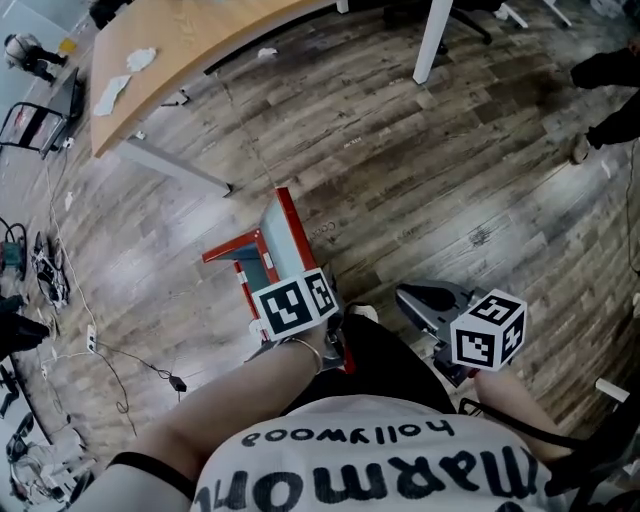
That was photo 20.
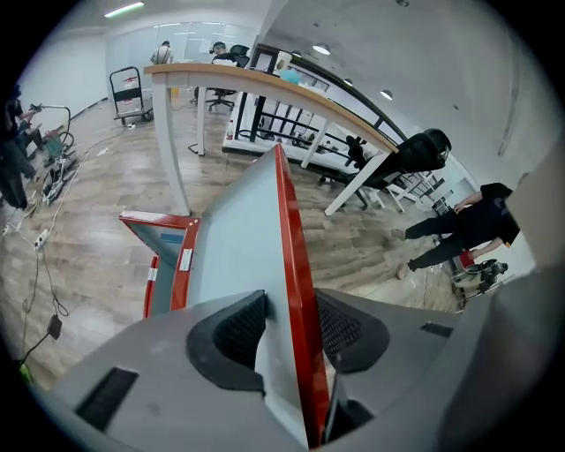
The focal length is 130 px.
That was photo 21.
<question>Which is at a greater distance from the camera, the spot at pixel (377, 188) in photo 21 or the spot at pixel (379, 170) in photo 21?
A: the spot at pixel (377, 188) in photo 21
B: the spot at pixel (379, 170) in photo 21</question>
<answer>A: the spot at pixel (377, 188) in photo 21</answer>
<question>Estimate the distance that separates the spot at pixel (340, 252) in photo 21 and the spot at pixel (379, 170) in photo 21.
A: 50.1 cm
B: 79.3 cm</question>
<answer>B: 79.3 cm</answer>
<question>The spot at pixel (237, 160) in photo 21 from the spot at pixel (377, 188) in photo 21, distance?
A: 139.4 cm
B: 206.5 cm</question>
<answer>A: 139.4 cm</answer>
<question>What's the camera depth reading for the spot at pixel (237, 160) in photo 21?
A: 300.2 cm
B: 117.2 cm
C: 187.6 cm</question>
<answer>B: 117.2 cm</answer>
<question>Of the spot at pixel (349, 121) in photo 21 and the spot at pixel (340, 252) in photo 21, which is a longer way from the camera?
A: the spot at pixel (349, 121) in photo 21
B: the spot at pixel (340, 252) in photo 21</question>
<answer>B: the spot at pixel (340, 252) in photo 21</answer>
